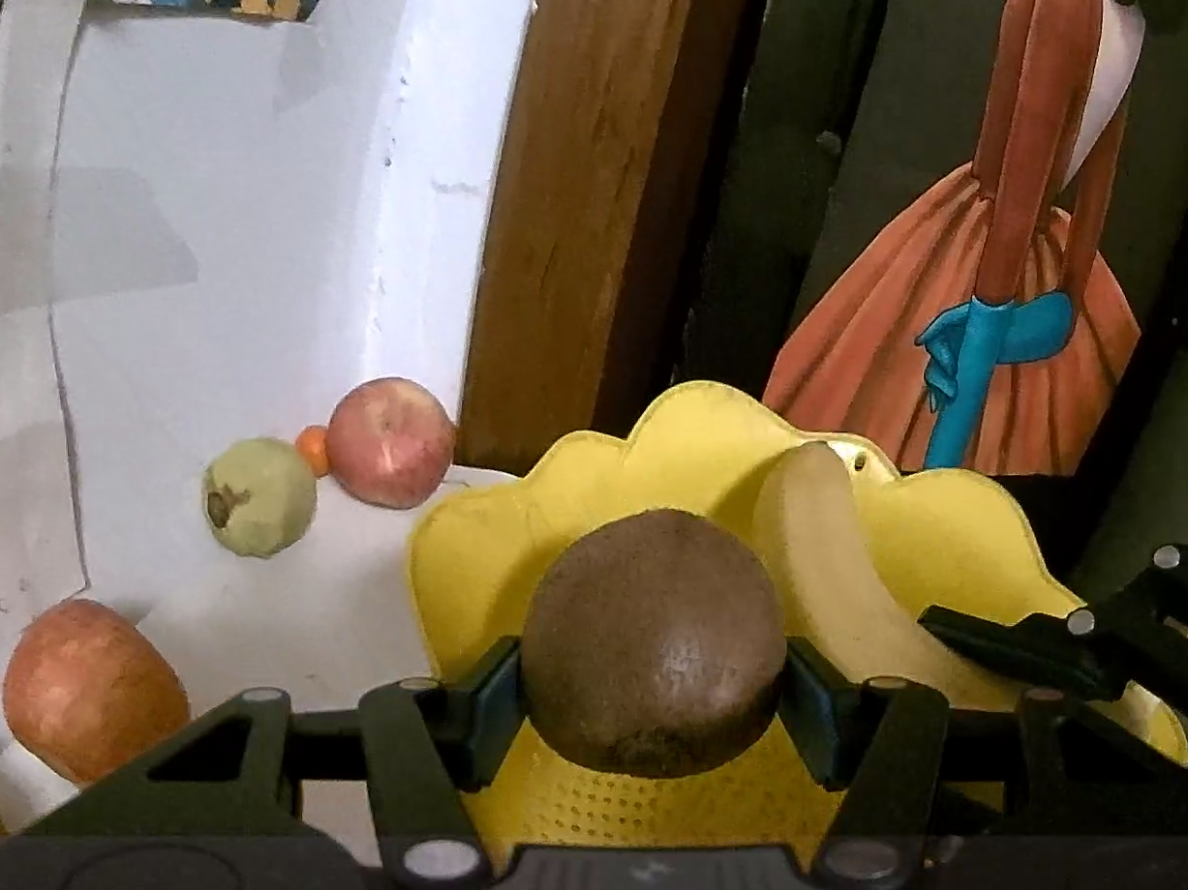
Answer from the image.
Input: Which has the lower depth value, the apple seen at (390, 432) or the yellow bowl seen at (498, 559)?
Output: the yellow bowl
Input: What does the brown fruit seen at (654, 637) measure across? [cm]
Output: 5 centimeters
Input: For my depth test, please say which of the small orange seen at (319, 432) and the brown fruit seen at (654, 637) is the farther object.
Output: the small orange
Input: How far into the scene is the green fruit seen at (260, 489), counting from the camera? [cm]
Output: 28 centimeters
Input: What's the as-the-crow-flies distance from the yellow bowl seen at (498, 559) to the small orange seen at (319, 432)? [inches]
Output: 9 inches
